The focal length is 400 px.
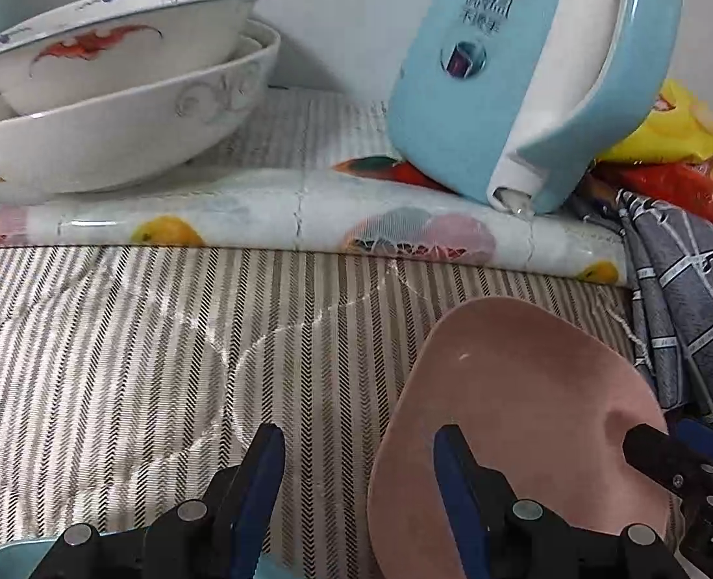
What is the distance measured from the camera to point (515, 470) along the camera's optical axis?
14.9cm

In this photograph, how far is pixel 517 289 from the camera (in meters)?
0.216

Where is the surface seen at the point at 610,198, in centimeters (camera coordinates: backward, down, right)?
(-25.0, -7.3, 18.8)

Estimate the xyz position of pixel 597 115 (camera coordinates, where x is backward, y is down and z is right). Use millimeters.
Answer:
(-132, -75, 98)

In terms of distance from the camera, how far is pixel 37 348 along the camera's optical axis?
0.461ft

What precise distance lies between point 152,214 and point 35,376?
3.70 inches

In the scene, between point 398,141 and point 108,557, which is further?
point 398,141

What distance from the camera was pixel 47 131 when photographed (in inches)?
4.66

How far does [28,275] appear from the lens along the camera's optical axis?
16.0cm

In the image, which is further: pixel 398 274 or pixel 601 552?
pixel 398 274

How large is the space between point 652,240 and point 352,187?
0.591ft

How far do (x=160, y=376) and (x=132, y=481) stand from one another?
0.045 metres

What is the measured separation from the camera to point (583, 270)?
0.215m

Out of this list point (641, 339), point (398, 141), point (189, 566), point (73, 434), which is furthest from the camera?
point (398, 141)

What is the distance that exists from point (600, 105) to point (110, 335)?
230 millimetres

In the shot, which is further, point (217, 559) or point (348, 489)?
point (348, 489)

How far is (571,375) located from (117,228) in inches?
9.06

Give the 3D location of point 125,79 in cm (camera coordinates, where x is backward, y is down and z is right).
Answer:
(-13.4, -9.4, -9.9)

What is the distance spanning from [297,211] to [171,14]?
0.111 metres

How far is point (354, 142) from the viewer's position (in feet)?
0.879

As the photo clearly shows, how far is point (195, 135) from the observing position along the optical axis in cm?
16.7

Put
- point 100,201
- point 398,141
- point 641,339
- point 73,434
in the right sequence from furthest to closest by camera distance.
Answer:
1. point 398,141
2. point 641,339
3. point 100,201
4. point 73,434

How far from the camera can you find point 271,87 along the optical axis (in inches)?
11.83
